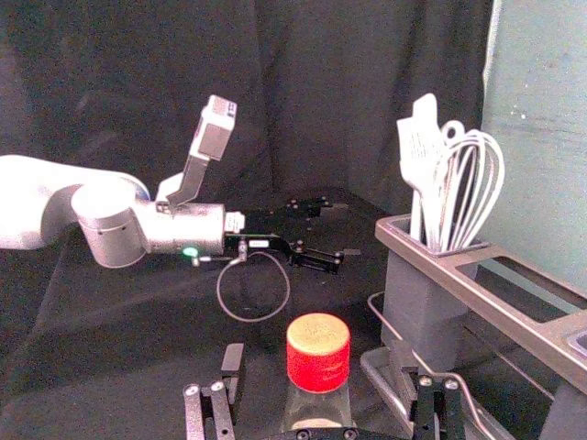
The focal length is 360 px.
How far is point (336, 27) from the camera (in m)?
0.746
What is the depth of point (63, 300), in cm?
48.9
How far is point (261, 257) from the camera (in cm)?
57.2
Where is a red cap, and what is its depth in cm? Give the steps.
Position in the image: (318, 338)
Edges: (318, 313), (318, 392)
Span in pixels = 392 - 313 = 79 px
Real span ≈ 3.5 cm
Depth = focal length · real span / span in pixels = 360 · 3.5 / 79 = 15.9 cm
